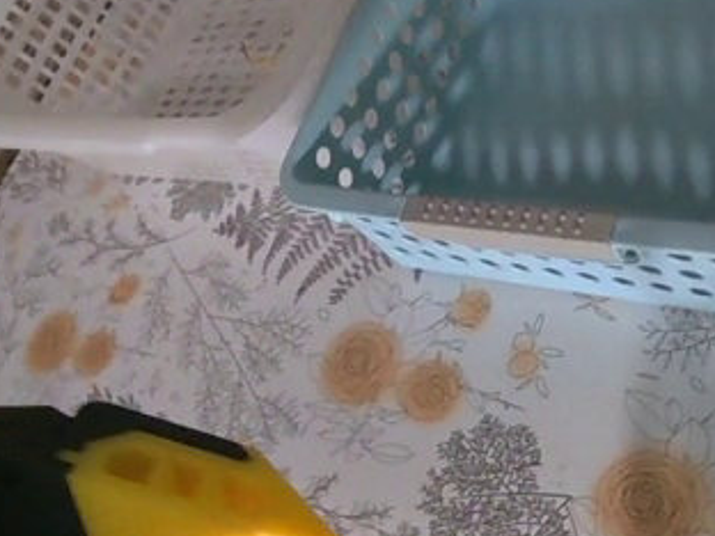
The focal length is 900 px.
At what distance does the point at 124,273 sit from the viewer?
522 millimetres

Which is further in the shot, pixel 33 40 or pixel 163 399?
pixel 33 40

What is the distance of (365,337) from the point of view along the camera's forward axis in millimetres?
407

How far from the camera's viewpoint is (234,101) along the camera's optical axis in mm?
529

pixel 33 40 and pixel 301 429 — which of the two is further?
pixel 33 40

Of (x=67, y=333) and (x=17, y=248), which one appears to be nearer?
(x=67, y=333)

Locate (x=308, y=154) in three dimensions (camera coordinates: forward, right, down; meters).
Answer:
(0.363, -0.019, -0.044)

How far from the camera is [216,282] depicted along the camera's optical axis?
0.477 metres

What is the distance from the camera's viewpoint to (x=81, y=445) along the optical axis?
0.640 feet

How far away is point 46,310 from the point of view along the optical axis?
54.4cm

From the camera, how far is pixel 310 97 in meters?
0.368

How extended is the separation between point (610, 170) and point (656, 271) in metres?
0.085

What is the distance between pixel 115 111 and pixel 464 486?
34.4 centimetres

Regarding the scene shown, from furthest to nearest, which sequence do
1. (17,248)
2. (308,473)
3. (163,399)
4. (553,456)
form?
(17,248), (163,399), (308,473), (553,456)

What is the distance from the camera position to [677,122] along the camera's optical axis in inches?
14.48

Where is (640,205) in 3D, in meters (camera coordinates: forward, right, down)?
(0.359, 0.116, -0.026)

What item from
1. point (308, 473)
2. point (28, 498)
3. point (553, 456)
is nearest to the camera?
point (28, 498)

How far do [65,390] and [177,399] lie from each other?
0.085m

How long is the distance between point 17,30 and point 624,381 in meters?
0.394

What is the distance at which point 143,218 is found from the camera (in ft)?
1.760

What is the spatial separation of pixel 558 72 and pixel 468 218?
0.492ft

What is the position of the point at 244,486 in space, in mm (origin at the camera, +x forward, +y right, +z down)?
(196, -25, 48)

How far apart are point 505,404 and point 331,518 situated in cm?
8.8
